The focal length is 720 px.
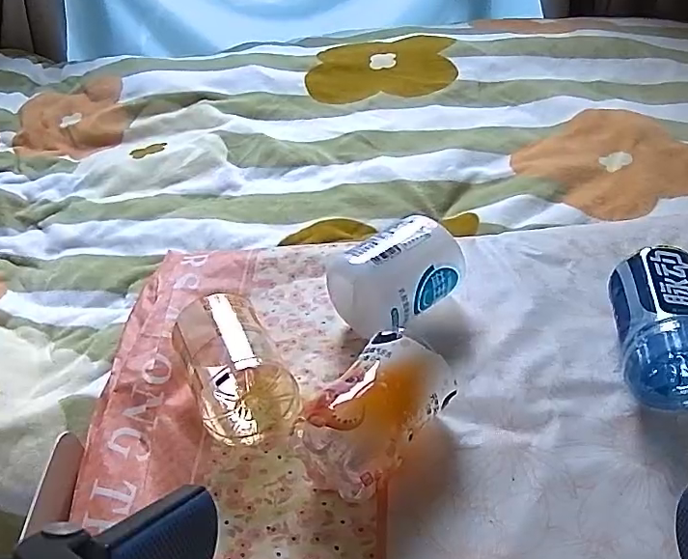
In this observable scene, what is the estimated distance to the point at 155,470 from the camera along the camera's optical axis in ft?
1.36

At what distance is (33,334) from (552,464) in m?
0.67

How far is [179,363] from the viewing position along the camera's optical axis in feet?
1.56

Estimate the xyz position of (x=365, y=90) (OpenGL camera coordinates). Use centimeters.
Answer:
(3.0, 31.1, -115.9)

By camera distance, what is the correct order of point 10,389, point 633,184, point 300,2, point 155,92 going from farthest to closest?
1. point 300,2
2. point 155,92
3. point 633,184
4. point 10,389

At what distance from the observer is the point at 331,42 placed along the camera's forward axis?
1.33m

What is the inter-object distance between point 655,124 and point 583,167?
0.17 metres

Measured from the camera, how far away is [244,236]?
921 millimetres

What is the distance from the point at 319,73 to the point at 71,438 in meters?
0.93

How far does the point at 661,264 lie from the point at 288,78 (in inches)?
36.47

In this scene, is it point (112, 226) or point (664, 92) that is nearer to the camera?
point (112, 226)

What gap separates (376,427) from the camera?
35.3 cm

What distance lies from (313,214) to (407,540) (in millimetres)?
620

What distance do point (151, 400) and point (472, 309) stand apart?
0.22 meters

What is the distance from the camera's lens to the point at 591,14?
151.7 cm

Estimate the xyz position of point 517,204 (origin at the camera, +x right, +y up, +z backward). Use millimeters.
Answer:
(215, 95, -879)

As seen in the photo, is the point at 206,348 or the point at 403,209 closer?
the point at 206,348

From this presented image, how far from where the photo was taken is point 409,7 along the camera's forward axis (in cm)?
160.4

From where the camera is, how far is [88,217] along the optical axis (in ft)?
3.34

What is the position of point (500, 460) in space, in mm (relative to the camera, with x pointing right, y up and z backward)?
(86, -100, -384)

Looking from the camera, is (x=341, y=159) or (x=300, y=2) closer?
(x=341, y=159)

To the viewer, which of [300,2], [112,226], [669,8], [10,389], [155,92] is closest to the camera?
[10,389]

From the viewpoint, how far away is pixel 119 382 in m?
0.46
